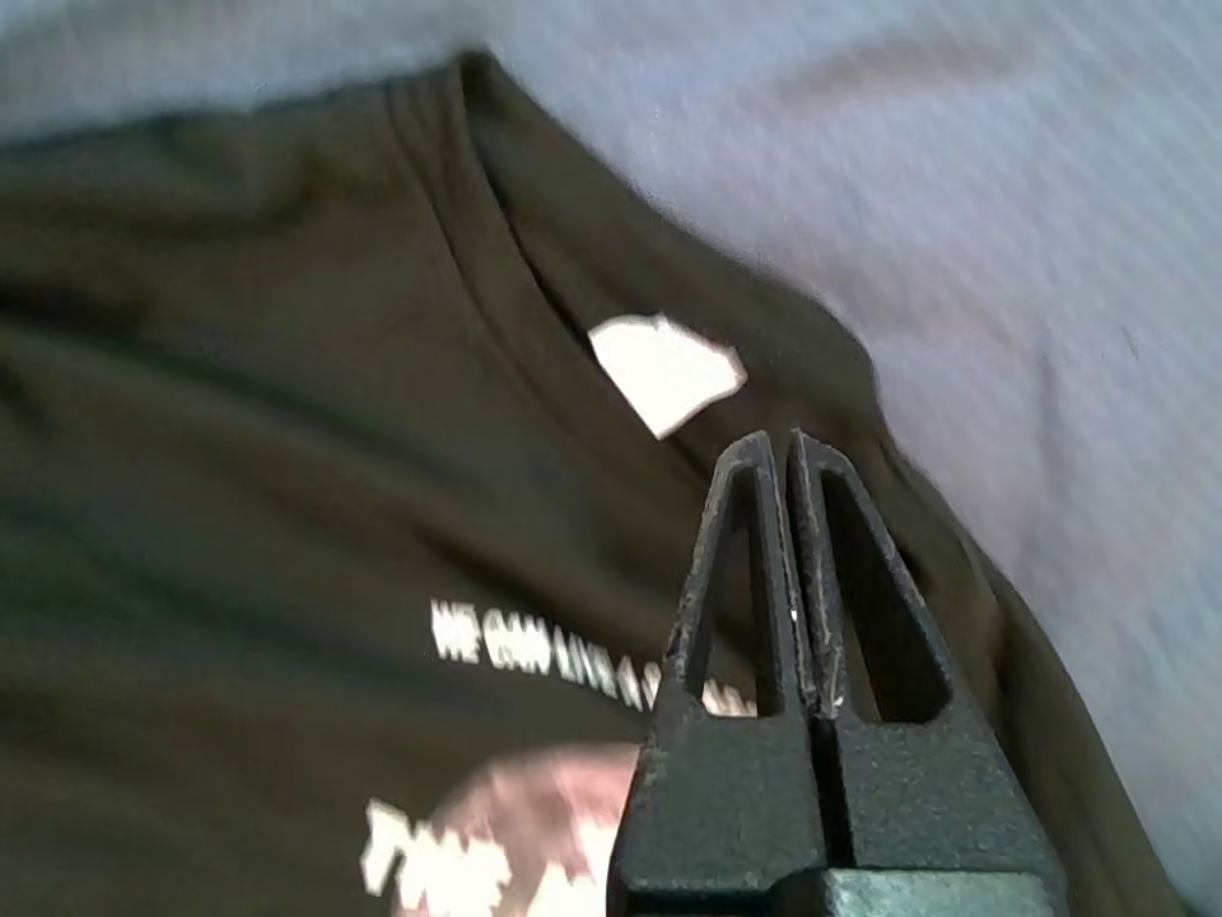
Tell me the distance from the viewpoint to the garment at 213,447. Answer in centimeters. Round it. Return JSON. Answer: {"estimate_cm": 19}
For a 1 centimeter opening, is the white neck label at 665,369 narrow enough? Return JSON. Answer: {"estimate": false}
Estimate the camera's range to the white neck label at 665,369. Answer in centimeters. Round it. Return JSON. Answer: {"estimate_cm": 21}
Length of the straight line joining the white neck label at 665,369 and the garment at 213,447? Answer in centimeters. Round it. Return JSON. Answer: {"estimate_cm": 11}
